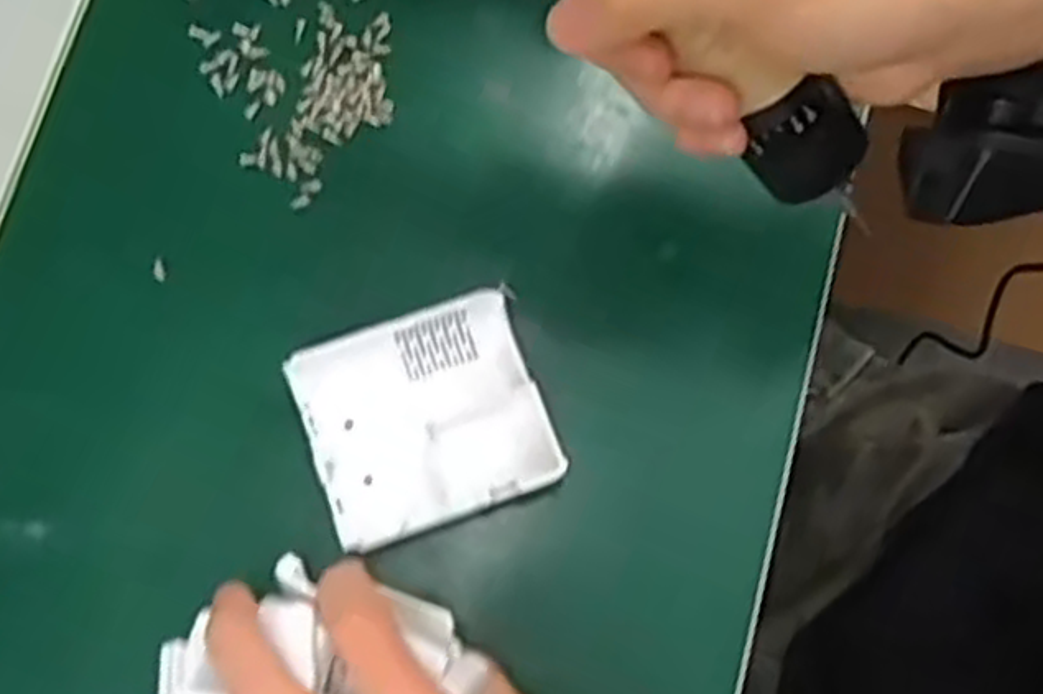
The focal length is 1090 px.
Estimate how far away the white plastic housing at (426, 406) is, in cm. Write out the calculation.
Opposite edges: (312, 461), (537, 384)
Actual size ≈ 8.2 cm
Size in the image = √((537 - 312)² + (461 - 384)²) = 238 px
Distance = focal length · actual size / size in the image = 1090 · 8.2 / 238 = 37.6 cm
